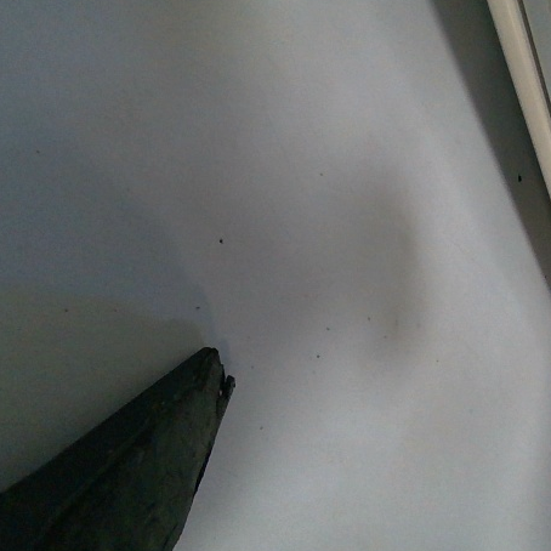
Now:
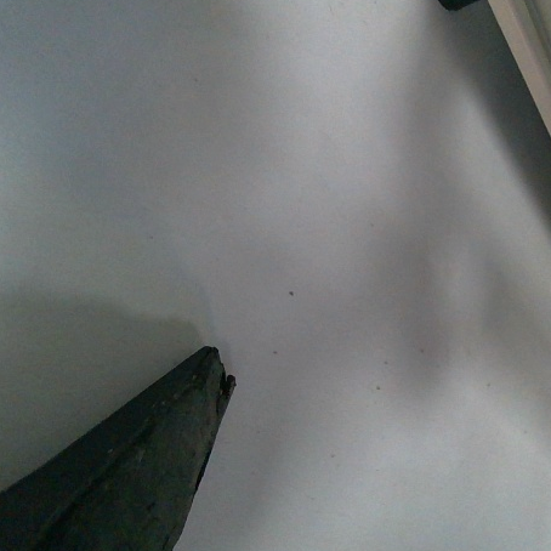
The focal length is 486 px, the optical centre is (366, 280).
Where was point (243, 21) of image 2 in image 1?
out of view
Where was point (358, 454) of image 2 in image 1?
[294, 429]
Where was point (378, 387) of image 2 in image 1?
[320, 358]
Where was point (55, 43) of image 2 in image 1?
out of view
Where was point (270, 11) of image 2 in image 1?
out of view
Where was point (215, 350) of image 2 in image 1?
on the gripper
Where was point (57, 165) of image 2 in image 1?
out of view
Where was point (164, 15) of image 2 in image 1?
out of view
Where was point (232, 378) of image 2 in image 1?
on the gripper
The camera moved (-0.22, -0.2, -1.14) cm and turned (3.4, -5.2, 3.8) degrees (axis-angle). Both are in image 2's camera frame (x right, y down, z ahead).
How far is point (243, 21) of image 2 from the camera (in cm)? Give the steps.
In image 1: out of view, so can't triangulate
Depth by eye: about 10.8 cm
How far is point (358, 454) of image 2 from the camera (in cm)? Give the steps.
In image 1: (294, 429)
Lens distortion: small
Corrected for the turn = (294, 429) rotated by (-3.4, 5.2, -3.8) degrees = (349, 463)
Shift in x = 349 - 358 = -9 px, too small to triangulate
Depth by eye: about 13.5 cm
